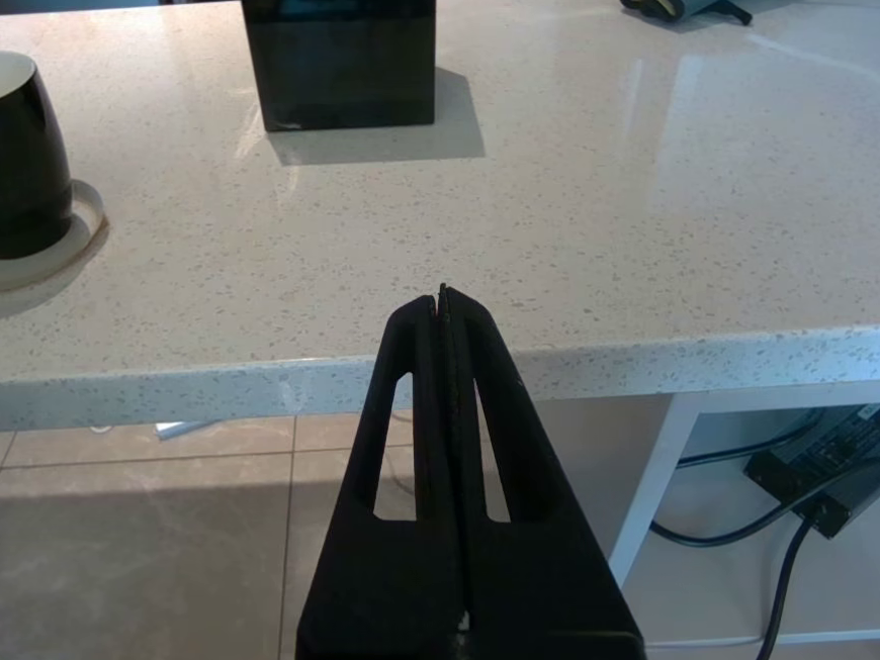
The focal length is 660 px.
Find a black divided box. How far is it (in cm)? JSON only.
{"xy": [339, 25], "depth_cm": 41.3}
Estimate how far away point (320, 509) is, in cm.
118.3
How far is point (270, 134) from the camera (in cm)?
44.3
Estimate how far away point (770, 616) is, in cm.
57.6
